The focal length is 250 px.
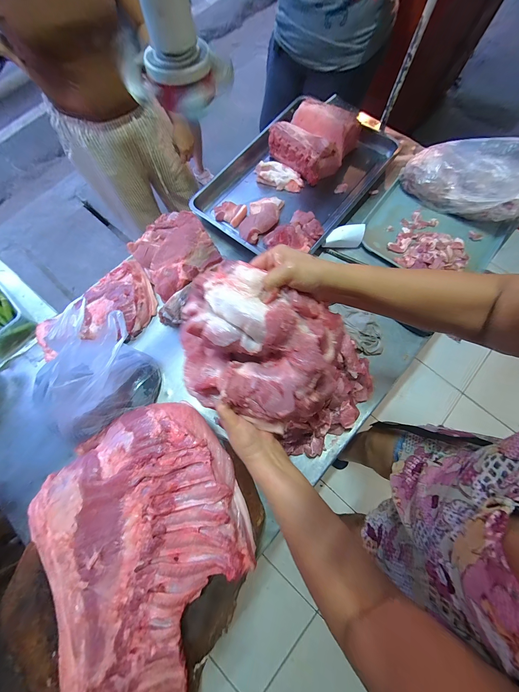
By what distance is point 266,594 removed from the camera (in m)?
1.056

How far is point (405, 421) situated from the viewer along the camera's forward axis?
1.277 meters

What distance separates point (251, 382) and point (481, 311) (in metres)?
0.303

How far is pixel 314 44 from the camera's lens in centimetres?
82.8

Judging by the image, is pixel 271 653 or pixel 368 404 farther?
pixel 271 653

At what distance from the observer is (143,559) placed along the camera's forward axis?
39.1 cm

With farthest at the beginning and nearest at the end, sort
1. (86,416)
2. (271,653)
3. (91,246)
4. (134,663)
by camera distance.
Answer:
1. (91,246)
2. (271,653)
3. (86,416)
4. (134,663)

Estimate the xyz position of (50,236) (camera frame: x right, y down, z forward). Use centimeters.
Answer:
(-142.6, -75.0, 167.4)

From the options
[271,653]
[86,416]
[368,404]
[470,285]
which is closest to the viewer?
[470,285]

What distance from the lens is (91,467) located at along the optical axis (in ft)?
1.440

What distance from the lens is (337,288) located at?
326mm

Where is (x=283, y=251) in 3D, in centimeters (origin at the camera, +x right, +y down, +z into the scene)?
(3.2, -12.5, 32.6)

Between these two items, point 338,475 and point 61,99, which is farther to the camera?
point 338,475

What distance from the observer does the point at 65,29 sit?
2.044 feet

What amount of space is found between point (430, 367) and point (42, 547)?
1.526 metres

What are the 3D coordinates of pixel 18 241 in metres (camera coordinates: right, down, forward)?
(-1.623, -0.701, 1.653)

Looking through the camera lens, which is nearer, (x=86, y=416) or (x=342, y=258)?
(x=86, y=416)

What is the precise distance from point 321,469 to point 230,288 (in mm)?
452

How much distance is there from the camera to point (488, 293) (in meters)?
0.295

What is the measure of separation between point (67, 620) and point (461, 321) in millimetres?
710

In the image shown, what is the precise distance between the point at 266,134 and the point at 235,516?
101.3 cm

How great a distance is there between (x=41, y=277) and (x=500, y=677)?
2.220 meters

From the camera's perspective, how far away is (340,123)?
727 millimetres
